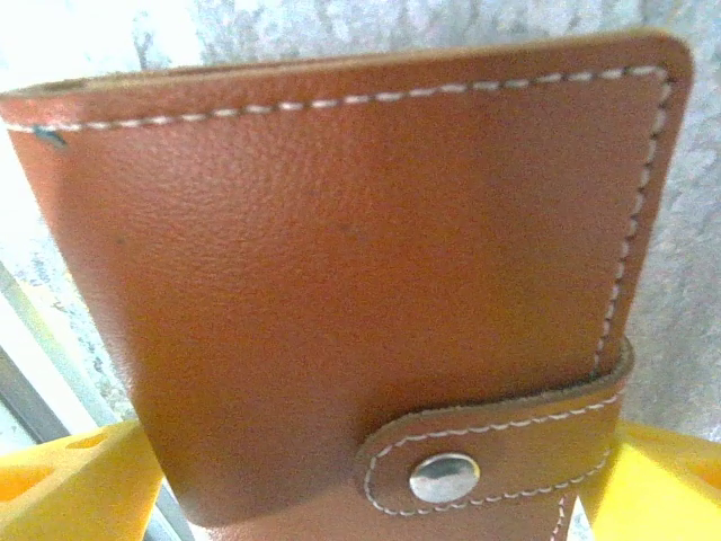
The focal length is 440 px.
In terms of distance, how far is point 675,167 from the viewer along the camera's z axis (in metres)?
0.065

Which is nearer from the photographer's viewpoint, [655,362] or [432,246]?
[432,246]

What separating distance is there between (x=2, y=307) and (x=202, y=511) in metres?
0.055

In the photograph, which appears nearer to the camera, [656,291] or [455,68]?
[455,68]

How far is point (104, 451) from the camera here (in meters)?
0.075

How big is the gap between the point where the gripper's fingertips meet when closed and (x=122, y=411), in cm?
5.4

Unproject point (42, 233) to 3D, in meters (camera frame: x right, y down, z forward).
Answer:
(-0.054, -0.006, 0.074)

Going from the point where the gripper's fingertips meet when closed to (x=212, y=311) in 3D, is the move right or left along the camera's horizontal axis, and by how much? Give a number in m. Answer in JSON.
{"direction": "left", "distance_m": 0.019}

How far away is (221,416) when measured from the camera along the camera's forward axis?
0.061 m

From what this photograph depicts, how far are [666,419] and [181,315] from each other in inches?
3.78

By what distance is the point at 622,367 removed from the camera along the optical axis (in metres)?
0.060

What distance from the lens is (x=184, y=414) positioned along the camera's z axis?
6.2cm

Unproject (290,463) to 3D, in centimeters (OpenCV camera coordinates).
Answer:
(-1.1, 2.9, 6.6)

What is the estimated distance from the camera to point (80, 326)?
0.273 ft

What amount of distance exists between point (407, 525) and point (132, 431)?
0.053 metres

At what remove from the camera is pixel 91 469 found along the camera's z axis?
7.1cm

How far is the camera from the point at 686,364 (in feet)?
0.272

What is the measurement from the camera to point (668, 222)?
6.9cm

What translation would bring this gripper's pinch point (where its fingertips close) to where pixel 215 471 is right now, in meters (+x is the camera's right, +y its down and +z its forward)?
(-0.024, -0.004, -0.026)

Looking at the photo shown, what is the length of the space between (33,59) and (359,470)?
0.242ft

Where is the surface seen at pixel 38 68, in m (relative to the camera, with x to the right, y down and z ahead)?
(-0.046, -0.029, 0.062)

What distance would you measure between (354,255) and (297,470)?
38mm

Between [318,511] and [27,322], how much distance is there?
6.8 cm
